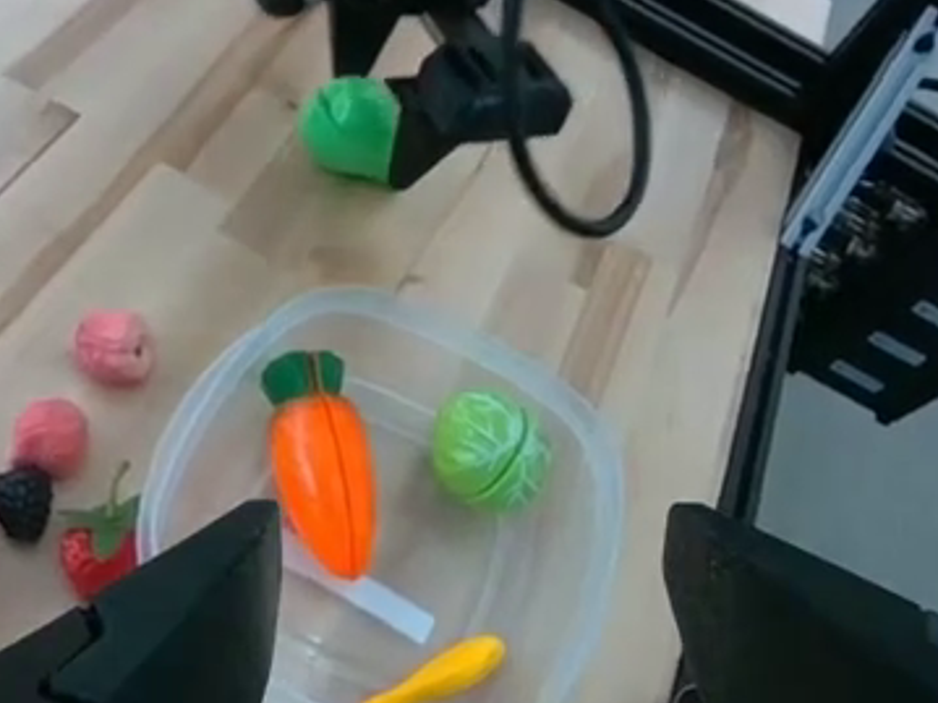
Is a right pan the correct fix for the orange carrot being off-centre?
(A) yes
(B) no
B
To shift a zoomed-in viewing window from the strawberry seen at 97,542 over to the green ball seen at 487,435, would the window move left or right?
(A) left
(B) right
B
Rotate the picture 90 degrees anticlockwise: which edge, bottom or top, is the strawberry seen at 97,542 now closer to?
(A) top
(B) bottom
B
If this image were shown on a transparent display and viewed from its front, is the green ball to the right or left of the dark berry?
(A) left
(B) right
B
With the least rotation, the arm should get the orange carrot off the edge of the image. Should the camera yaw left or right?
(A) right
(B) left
A
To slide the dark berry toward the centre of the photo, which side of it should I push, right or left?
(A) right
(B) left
B
